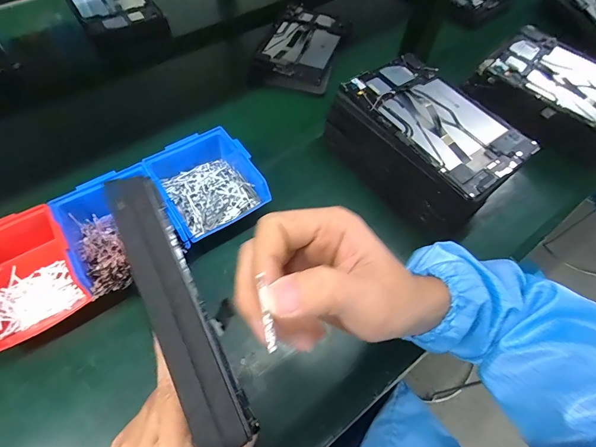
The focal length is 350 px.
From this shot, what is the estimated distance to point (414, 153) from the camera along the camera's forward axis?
0.440 metres

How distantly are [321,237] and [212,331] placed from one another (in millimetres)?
76

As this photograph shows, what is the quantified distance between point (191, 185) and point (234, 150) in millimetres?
81

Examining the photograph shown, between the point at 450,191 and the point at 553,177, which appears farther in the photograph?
the point at 553,177

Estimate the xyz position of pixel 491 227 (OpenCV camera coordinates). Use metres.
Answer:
(0.301, 0.006, 0.540)

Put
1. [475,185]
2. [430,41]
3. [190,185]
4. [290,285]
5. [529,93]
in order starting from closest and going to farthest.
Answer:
[290,285] → [475,185] → [190,185] → [529,93] → [430,41]

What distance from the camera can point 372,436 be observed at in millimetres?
477

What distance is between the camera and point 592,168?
0.569m

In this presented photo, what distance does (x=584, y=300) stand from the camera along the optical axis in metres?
0.315

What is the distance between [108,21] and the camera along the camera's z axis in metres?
0.706

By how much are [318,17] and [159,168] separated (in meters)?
0.532

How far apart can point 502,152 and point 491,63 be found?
243 millimetres

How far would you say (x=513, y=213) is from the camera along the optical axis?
542 mm

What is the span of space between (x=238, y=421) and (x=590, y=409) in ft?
0.858

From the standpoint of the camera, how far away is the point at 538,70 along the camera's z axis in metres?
0.563

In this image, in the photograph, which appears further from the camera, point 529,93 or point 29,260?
point 529,93

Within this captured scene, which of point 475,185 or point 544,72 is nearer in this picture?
point 475,185

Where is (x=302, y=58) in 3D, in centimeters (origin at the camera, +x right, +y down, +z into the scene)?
(0.8, -33.0, 69.8)

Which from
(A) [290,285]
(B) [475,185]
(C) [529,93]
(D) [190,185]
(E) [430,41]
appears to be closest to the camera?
(A) [290,285]

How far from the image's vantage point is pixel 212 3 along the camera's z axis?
107.6 cm

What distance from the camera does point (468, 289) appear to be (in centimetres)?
26.4

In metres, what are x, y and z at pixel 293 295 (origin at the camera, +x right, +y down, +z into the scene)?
(-0.002, 0.034, 0.164)

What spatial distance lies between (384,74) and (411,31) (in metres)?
0.163
